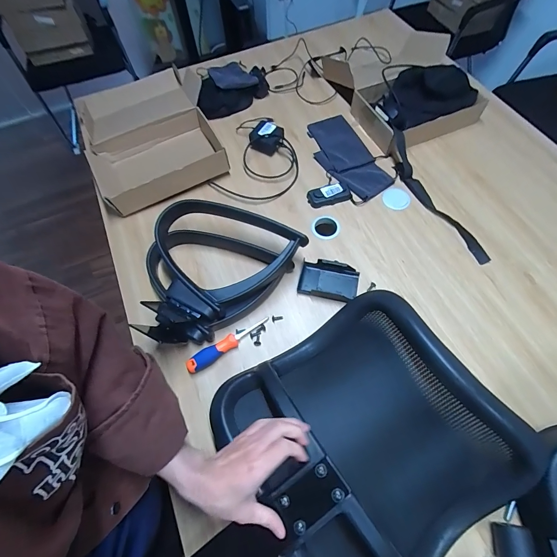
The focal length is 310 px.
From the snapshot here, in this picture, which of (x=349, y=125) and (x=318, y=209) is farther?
(x=349, y=125)

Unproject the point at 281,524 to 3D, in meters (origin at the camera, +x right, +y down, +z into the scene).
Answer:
(0.004, 0.314, 0.391)

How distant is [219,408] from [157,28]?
8.749 feet

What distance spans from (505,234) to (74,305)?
2.851ft

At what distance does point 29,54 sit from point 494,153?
90.44 inches

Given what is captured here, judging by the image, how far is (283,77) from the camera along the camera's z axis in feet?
3.39

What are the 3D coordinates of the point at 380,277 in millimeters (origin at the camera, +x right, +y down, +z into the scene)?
(231, -3, 691)

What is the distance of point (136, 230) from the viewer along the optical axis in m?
0.73

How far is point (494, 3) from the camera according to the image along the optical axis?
1525 millimetres

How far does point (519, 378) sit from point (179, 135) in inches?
40.78

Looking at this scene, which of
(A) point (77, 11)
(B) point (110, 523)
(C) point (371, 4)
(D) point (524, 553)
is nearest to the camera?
(B) point (110, 523)

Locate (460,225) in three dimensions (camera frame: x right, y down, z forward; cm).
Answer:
(44.2, -12.8, 74.3)

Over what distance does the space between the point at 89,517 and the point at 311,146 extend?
0.90 m

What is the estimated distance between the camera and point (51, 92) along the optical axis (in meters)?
1.84

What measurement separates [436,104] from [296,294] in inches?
26.36

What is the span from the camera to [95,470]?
0.35 m

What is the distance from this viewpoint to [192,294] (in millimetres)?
615

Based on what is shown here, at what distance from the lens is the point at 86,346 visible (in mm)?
315

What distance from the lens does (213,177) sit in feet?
2.71

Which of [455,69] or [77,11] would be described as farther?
[77,11]

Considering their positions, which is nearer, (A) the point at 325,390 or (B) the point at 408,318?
(B) the point at 408,318

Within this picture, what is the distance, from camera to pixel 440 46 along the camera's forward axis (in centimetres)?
92.4

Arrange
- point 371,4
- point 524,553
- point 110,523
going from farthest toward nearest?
point 371,4 → point 524,553 → point 110,523
